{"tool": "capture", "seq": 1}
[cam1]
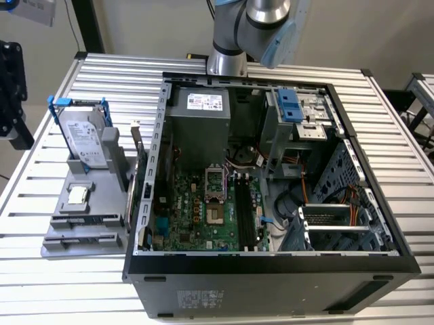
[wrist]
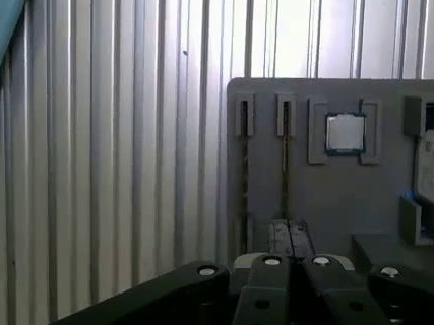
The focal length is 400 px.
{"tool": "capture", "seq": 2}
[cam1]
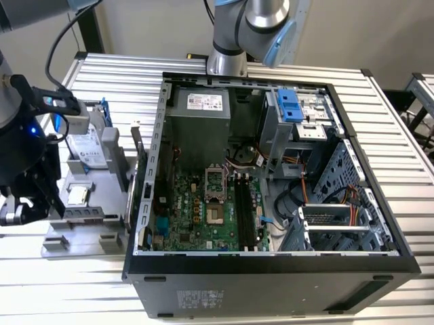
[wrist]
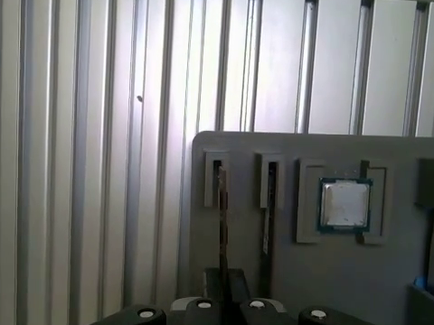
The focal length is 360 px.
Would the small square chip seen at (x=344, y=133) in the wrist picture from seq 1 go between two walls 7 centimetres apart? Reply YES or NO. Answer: YES.
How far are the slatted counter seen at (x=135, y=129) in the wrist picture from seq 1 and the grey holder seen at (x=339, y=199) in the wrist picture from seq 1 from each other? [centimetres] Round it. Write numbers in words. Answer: Twenty centimetres.
